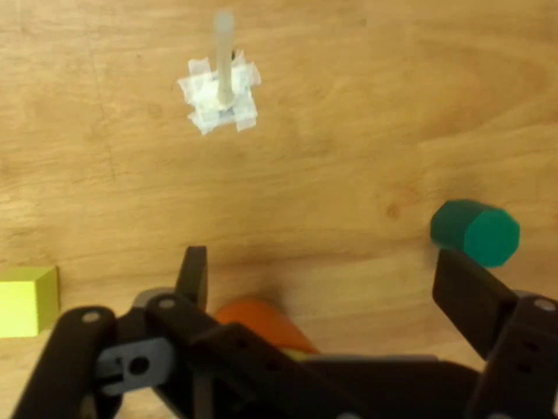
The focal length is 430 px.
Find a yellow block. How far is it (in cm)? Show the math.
Pixel: (21, 294)
Edge pixels: (19, 267), (23, 336)
Size in the image = sqrt((23 - 19)**2 + (336 - 267)**2) = 69 px
Physical size ~ 4.2 cm
Distance = focal length * physical size / size in the image = 430 * 4.2 / 69 = 26.2 cm
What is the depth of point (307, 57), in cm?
26.7
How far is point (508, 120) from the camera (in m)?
0.294
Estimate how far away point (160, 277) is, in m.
0.285
